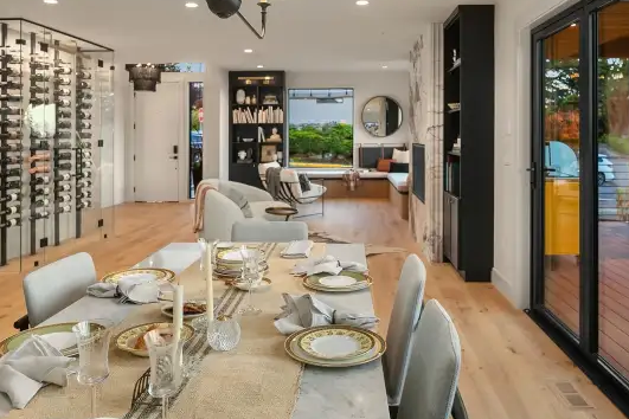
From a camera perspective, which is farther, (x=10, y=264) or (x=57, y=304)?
(x=10, y=264)

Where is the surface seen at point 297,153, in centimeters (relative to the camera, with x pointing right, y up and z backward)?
(-36, 123, -1283)

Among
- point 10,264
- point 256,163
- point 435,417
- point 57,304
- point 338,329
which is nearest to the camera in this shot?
point 435,417

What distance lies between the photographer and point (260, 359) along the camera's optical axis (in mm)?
1423

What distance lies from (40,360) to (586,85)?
3.07 m

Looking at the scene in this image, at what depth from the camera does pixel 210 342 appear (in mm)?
1468

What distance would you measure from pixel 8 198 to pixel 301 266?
15.5ft

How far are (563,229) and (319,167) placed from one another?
9.10m

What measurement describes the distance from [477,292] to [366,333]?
354 centimetres

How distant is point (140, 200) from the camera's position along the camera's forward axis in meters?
11.9

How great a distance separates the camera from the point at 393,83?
12.2m

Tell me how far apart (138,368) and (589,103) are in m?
2.86

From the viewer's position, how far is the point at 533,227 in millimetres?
4251

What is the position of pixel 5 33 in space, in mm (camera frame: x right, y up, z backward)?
(-3063, 1742, -5871)

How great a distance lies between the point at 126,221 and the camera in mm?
9053

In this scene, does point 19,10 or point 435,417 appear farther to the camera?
point 19,10

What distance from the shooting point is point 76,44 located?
696 cm

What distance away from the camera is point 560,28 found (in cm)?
369

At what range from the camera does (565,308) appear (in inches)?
149

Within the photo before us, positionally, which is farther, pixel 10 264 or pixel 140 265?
pixel 10 264

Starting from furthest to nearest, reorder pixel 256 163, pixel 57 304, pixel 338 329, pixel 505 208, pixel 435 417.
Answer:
pixel 256 163 > pixel 505 208 > pixel 57 304 > pixel 338 329 > pixel 435 417

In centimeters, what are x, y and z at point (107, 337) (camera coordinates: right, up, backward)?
(-41, -26, -117)

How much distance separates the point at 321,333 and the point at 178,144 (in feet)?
35.5
